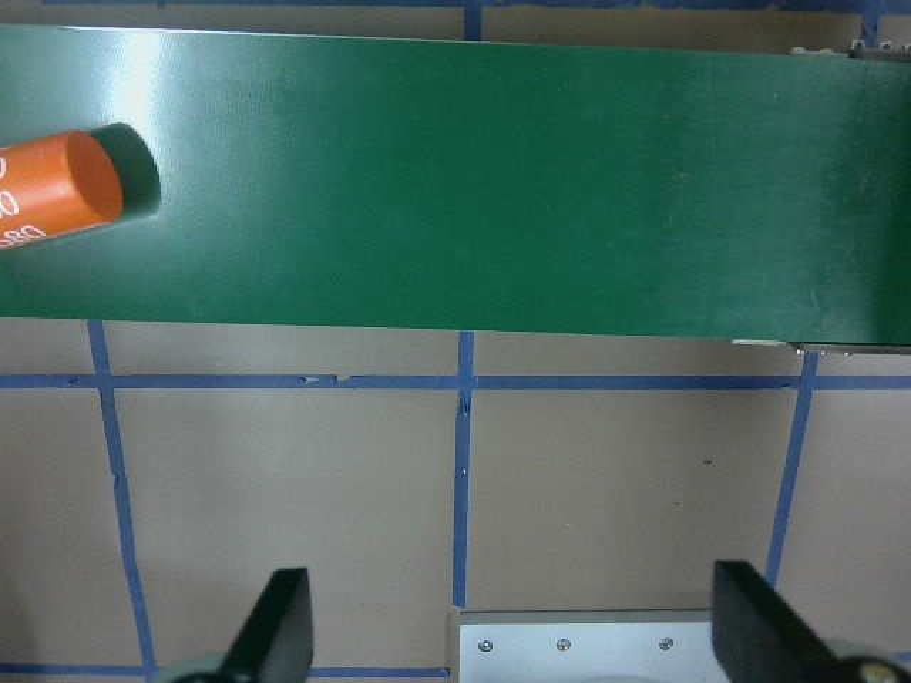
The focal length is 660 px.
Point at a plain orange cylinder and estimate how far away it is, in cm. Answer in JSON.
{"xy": [61, 188], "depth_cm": 31.2}
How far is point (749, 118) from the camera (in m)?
0.339
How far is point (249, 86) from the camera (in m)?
0.332
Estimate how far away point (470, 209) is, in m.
0.349
